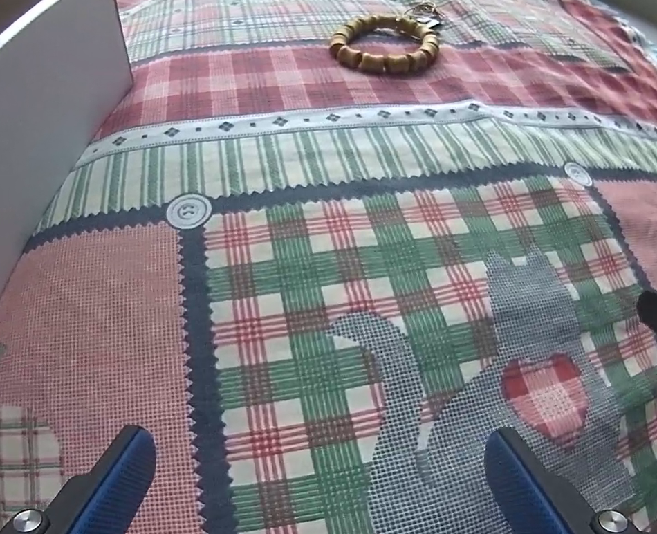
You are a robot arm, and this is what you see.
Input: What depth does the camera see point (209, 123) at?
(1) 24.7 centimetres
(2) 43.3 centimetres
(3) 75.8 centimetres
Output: (1)
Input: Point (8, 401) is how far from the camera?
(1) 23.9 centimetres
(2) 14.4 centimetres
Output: (2)
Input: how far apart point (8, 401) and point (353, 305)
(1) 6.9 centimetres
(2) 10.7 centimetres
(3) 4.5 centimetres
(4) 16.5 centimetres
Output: (4)
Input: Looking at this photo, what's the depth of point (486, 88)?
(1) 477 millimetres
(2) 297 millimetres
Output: (2)
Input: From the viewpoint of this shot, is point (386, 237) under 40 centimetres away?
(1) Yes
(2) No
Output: (1)
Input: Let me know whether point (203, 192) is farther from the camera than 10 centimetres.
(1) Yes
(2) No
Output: (1)
